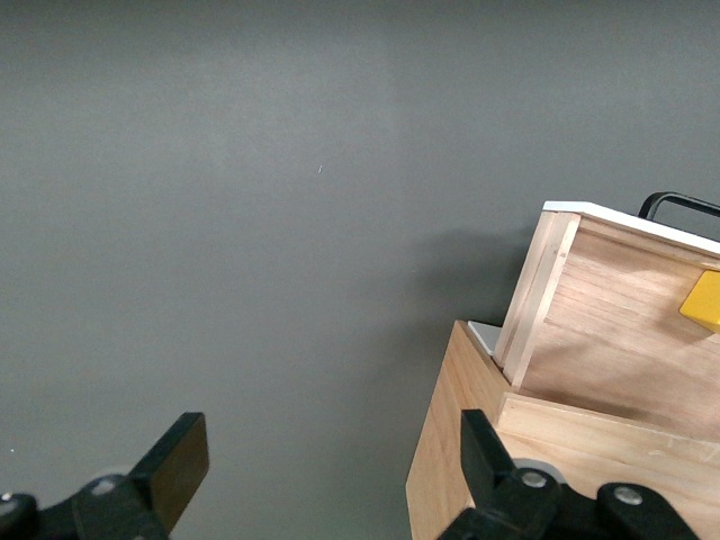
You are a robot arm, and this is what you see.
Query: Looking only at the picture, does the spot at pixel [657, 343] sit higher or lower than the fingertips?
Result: higher
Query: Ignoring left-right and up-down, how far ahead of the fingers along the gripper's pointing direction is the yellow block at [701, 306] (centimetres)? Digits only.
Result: 24.5
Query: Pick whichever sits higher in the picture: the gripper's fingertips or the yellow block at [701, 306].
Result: the yellow block at [701, 306]
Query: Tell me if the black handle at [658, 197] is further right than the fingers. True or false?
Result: true
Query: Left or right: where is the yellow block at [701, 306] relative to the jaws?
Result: right
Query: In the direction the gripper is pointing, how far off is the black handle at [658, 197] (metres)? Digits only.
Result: 0.226
